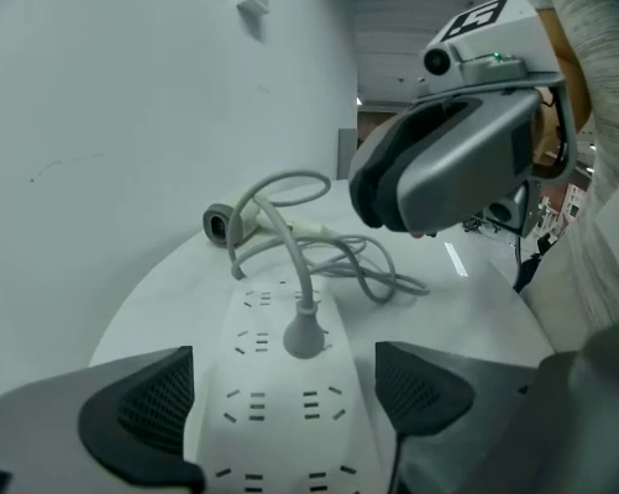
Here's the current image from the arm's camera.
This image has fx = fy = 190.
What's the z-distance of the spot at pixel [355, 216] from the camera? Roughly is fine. About 43 centimetres.
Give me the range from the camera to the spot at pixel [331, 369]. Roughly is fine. About 10 centimetres.
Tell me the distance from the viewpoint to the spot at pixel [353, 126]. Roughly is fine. About 182 centimetres.
